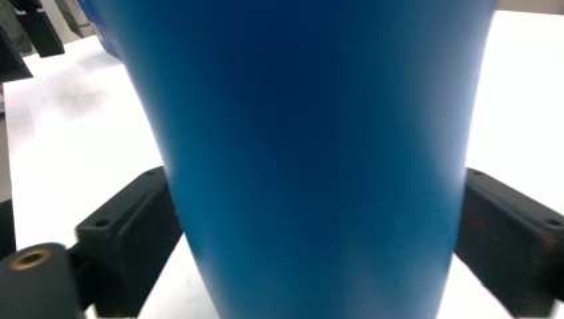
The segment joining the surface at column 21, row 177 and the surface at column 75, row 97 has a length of 5.6 in.
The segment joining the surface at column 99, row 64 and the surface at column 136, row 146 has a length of 10.2 in.
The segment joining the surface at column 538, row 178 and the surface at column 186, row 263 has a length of 7.4 in.
